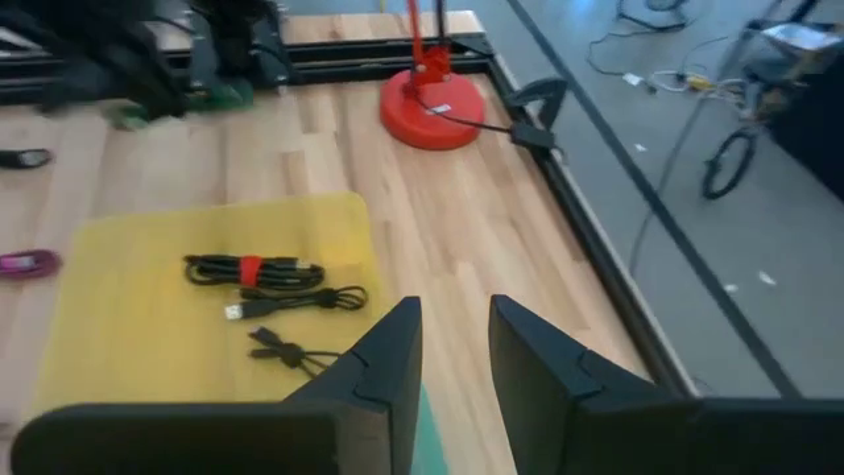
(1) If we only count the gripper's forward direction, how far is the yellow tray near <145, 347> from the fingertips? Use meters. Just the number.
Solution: 0.226
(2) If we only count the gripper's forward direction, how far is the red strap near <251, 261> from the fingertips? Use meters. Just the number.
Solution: 0.282
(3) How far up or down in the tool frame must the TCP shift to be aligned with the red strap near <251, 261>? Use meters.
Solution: 0.109 down
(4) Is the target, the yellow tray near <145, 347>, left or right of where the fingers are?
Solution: left
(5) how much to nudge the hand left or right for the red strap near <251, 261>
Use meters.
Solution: 0.173 to the left
